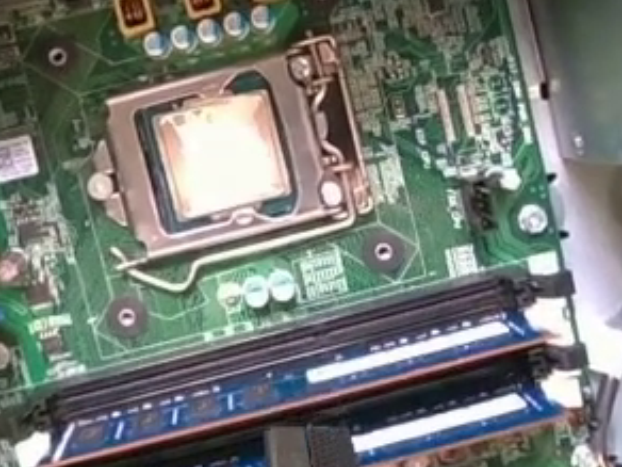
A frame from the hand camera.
* **the processor socket @ <233, 154> grip opening:** 2.0 inches
* **longest side of the processor socket @ <233, 154>:** 2.9 inches
* **depth to the processor socket @ <233, 154>:** 9.1 inches
